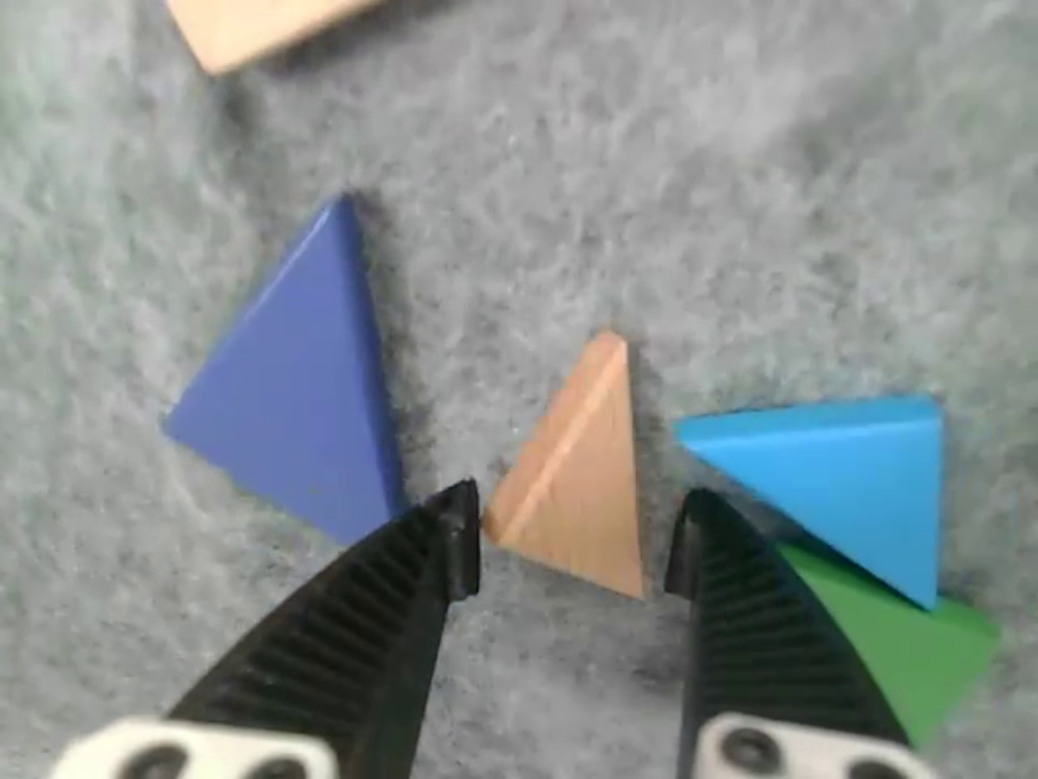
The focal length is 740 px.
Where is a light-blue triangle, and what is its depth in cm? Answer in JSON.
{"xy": [831, 474], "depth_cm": 10.2}
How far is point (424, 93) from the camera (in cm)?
9.3
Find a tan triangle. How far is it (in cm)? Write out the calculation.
Position in the image: (576, 471)
Endpoints: (509, 472), (637, 463)
Size in the image = sqrt((637 - 509)^2 + (472 - 463)^2) = 128 px
True size: about 2.0 cm
Depth = focal length * true size / size in the image = 740 * 2.0 / 128 = 11.6 cm
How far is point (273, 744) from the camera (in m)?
0.072
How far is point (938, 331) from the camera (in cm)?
9.8
